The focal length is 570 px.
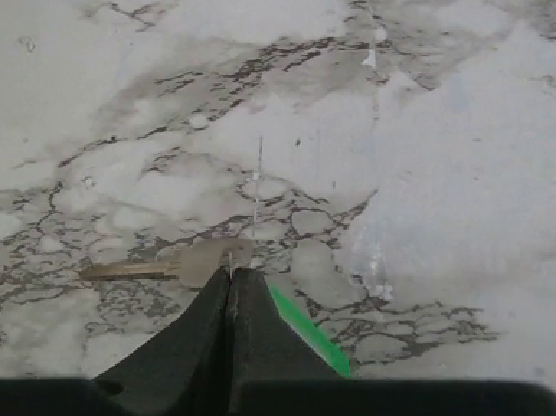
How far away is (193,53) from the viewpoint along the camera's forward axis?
184 mm

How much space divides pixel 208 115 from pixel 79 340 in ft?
0.264

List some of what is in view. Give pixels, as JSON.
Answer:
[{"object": "green key", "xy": [311, 331]}]

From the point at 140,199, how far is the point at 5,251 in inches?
1.76

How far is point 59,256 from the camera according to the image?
17.3 centimetres

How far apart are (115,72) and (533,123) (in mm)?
137

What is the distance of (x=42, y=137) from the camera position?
17.8 cm

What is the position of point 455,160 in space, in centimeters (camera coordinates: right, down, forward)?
(5.7, -1.5, 18.3)

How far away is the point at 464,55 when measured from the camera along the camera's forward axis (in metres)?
0.188

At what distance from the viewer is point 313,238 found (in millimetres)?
177

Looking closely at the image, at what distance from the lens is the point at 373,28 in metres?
0.188

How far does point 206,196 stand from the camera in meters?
0.178

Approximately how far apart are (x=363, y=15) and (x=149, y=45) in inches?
2.82

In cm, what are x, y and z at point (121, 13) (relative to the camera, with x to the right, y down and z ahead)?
(-5.2, -6.4, 18.5)

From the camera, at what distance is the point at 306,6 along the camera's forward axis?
18.8 centimetres
